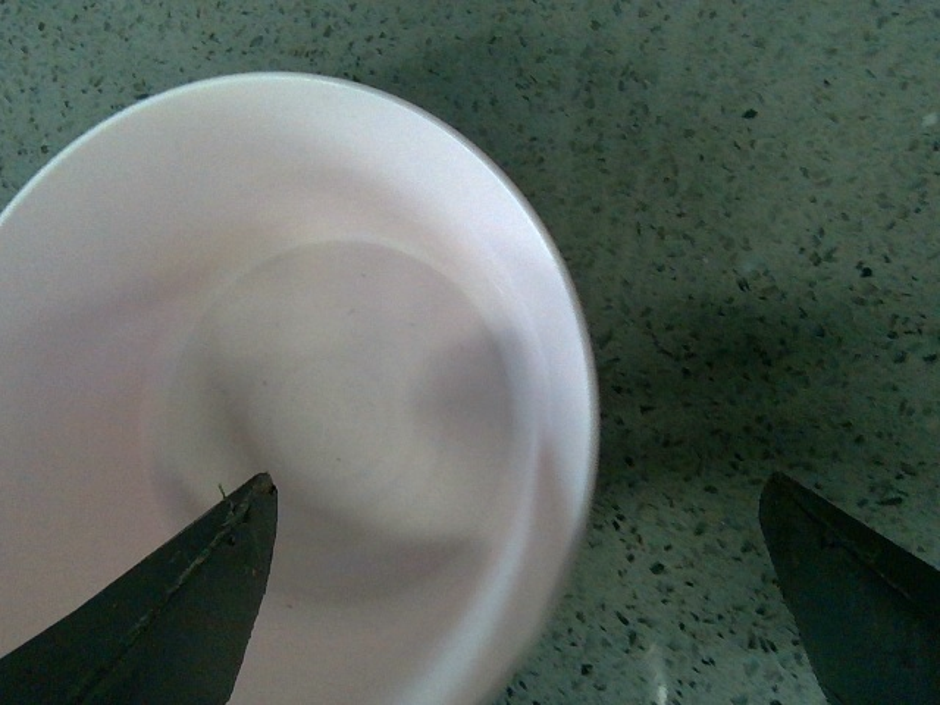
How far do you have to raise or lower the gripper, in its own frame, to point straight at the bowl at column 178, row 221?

Go 0.033 m up.

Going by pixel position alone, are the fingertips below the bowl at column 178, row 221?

Yes.

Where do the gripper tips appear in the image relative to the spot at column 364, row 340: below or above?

The gripper tips appear below the spot at column 364, row 340 in the image.

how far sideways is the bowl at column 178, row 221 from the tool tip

0.070 m to the left to line up with the bowl at column 178, row 221.

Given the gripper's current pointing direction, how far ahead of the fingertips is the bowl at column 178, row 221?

Estimated 0.046 m.

